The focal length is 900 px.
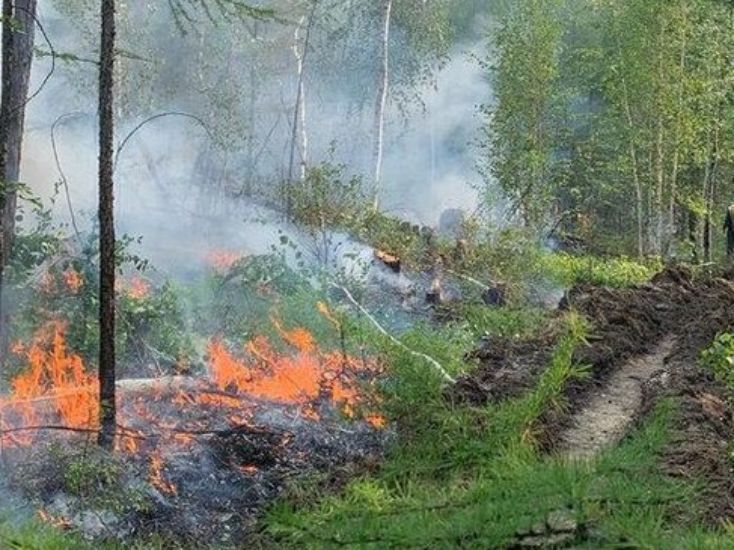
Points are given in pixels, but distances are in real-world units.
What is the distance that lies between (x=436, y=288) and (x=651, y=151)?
41.9 feet

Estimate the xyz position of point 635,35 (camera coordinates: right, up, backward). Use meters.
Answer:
(7.84, 7.00, -26.23)

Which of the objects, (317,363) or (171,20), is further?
(171,20)

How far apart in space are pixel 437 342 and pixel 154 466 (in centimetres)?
283

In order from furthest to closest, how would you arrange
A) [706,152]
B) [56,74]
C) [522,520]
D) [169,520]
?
1. [56,74]
2. [706,152]
3. [169,520]
4. [522,520]

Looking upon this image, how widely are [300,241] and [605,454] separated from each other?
17.1m

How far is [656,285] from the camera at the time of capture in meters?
16.5

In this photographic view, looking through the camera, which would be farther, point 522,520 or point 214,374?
point 214,374

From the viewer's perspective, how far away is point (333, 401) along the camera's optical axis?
911 cm

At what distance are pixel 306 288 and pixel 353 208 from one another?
5.95 metres

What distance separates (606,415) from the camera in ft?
26.5

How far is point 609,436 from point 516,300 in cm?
1004

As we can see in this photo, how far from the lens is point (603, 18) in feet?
100

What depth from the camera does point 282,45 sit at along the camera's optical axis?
37.7 meters

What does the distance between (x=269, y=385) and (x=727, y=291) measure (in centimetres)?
937

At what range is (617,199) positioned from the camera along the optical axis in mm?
35887

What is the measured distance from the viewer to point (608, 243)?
3196 centimetres

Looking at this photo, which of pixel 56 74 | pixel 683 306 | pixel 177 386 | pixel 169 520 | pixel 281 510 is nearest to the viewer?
pixel 281 510

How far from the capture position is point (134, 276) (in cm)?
1456

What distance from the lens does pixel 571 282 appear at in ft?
62.9

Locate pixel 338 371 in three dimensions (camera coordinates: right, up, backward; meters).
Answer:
(-0.29, -0.99, -9.29)

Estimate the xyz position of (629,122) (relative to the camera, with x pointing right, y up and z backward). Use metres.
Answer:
(8.06, 4.68, -27.59)

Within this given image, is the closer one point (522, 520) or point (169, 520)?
point (522, 520)
